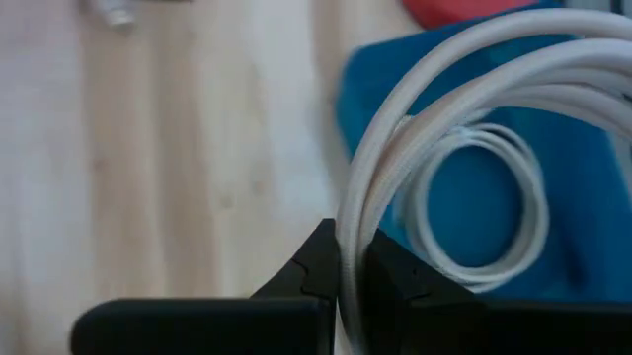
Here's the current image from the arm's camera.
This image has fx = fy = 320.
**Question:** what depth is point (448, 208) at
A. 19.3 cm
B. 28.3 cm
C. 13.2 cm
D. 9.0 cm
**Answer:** B. 28.3 cm

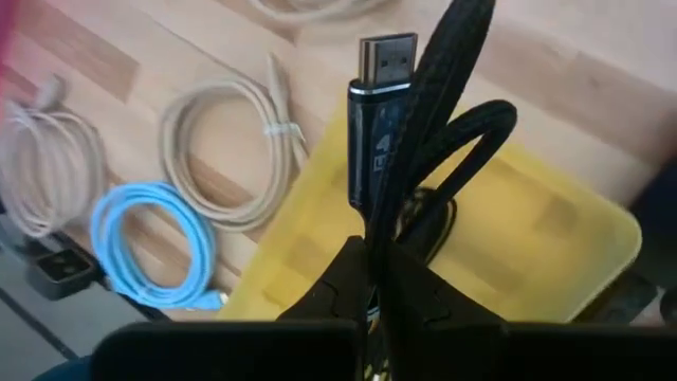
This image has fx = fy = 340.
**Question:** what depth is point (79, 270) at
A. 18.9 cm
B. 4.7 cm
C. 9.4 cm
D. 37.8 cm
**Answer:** D. 37.8 cm

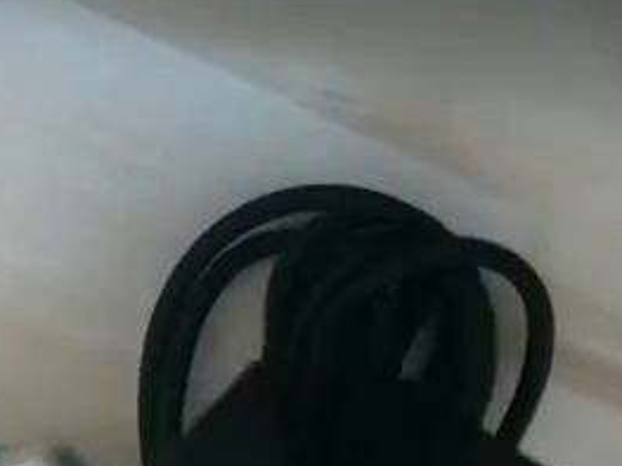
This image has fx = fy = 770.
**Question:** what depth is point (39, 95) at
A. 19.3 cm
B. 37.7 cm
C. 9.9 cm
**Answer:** C. 9.9 cm

